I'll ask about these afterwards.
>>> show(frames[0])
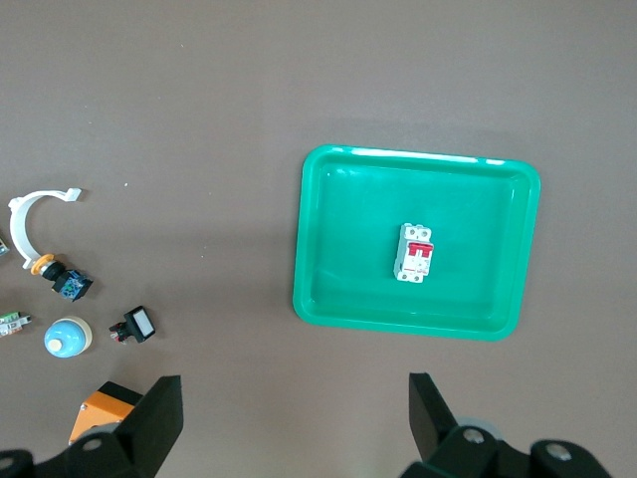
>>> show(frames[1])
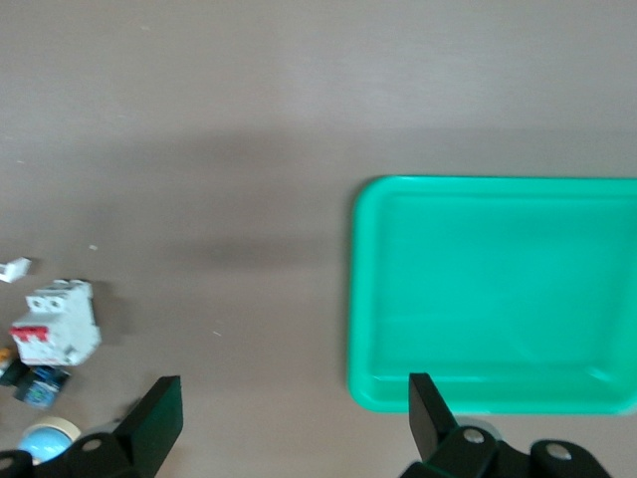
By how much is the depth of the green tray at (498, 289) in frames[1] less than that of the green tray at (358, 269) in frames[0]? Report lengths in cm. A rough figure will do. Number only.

18

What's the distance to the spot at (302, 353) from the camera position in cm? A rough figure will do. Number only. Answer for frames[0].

61

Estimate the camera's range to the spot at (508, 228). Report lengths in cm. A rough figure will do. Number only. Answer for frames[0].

57

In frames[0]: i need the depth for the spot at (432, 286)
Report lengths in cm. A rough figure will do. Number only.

59

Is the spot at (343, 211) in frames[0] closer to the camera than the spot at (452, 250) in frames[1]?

No.

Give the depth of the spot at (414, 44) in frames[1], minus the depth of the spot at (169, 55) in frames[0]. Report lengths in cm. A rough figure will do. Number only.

-21

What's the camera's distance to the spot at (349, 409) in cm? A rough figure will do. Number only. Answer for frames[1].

46

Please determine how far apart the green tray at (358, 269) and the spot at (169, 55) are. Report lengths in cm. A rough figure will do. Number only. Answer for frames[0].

42

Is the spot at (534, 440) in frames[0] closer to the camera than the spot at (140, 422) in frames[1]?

No.

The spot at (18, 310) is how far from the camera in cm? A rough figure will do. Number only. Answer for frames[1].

42

